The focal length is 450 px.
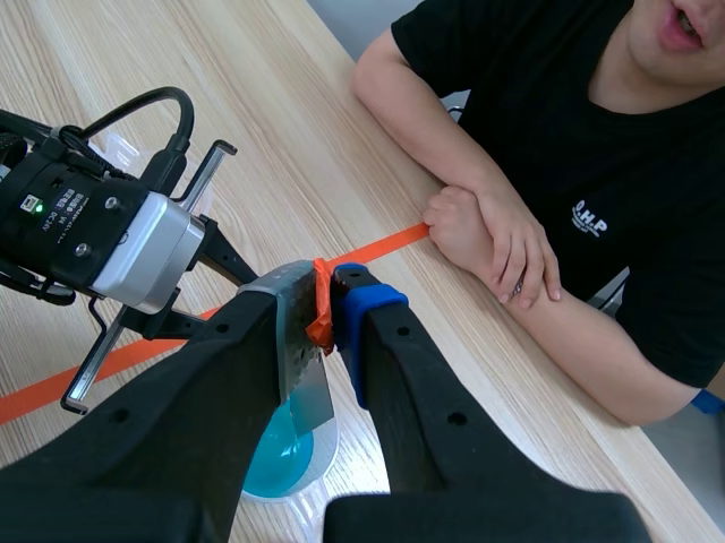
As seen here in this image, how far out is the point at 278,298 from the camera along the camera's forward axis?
0.341 feet

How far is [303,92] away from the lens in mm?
625

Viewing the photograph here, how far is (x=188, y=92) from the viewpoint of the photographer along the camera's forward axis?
0.55 meters

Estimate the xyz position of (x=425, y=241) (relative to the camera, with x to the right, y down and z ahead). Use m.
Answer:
(0.072, -0.035, 0.567)

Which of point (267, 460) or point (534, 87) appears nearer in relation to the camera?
point (267, 460)

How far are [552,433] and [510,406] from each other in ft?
0.19

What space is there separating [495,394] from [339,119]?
41.7cm

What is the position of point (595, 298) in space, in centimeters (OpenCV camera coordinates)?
(32.8, 4.2, 63.9)

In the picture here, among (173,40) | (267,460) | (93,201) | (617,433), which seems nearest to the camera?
(93,201)

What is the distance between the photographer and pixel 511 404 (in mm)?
495

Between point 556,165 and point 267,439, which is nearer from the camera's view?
point 267,439

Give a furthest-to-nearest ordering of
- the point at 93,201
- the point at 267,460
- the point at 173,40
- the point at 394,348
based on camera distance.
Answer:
the point at 173,40
the point at 267,460
the point at 93,201
the point at 394,348

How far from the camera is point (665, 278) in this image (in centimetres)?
49.1

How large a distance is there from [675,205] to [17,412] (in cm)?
65.1

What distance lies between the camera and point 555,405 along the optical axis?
0.52m

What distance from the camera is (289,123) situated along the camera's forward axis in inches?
23.11

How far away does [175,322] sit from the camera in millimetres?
245

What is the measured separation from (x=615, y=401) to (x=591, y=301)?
0.534 feet

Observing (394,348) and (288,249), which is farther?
(288,249)

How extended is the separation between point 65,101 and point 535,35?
0.54 meters

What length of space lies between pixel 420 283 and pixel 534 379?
175 mm

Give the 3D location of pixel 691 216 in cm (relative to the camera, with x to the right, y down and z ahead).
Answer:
(34.8, -5.7, 47.2)

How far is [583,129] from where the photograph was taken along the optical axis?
1.692 ft
